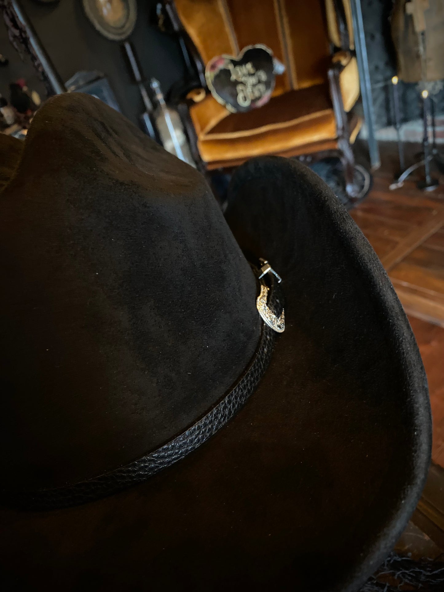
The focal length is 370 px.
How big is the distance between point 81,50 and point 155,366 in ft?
9.08

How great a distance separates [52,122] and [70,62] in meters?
2.49

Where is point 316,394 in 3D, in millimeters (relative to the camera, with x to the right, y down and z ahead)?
(123, 127, 481)

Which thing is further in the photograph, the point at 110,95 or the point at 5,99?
the point at 110,95

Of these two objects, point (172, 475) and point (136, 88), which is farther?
point (136, 88)

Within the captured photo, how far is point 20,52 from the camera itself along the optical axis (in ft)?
6.78

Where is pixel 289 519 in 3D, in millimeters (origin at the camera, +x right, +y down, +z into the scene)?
(68, 227, 375)

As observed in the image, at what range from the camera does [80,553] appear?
15.7 inches

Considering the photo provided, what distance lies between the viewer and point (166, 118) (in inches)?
111

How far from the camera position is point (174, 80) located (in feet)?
10.3

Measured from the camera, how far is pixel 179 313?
1.44ft

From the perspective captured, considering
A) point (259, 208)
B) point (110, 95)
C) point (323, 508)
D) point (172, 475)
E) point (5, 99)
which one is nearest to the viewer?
point (323, 508)

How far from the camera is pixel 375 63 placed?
2.62m

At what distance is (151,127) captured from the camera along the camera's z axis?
2.82m

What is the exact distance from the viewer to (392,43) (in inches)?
95.3

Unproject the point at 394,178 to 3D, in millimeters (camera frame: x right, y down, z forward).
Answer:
(1062, -725, 2287)

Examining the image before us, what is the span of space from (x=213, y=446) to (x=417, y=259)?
1482 mm

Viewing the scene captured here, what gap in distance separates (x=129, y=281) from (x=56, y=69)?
2.53m

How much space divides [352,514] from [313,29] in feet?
8.62

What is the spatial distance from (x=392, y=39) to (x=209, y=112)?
1144 millimetres

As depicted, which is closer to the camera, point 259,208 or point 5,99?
point 259,208

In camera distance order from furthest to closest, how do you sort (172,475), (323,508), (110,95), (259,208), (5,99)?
(110,95) > (5,99) > (259,208) > (172,475) > (323,508)

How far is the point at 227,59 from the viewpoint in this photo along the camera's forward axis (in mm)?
2156
